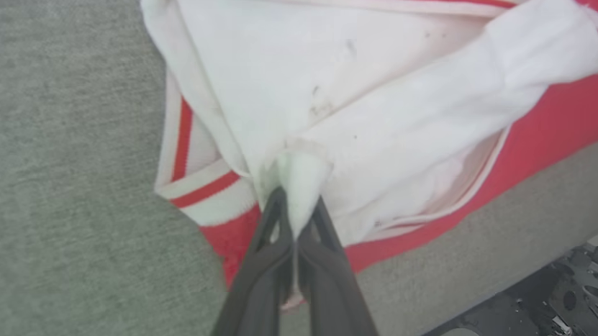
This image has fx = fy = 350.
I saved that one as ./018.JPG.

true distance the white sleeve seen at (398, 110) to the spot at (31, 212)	11 cm
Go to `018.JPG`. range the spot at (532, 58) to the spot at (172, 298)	14 cm
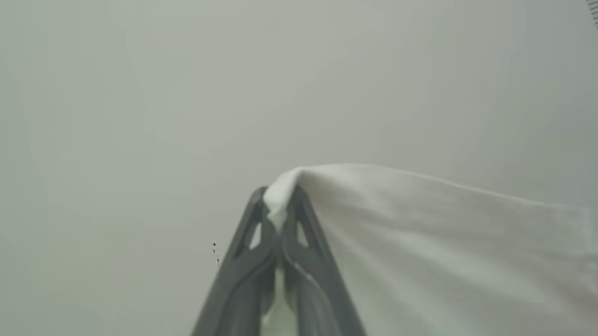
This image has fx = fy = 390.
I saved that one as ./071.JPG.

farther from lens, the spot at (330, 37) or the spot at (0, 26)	the spot at (330, 37)
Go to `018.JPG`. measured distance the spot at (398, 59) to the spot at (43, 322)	14 cm
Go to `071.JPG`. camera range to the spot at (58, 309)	52 cm
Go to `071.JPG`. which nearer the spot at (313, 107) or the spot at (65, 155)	the spot at (65, 155)
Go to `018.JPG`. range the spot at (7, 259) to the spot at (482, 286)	19 cm
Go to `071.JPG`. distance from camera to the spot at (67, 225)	55 cm
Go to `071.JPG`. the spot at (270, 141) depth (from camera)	67 cm
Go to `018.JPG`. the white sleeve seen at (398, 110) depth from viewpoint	11 cm
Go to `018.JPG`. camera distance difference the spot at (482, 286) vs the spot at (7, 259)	7 cm
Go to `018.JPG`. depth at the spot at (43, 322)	10 cm
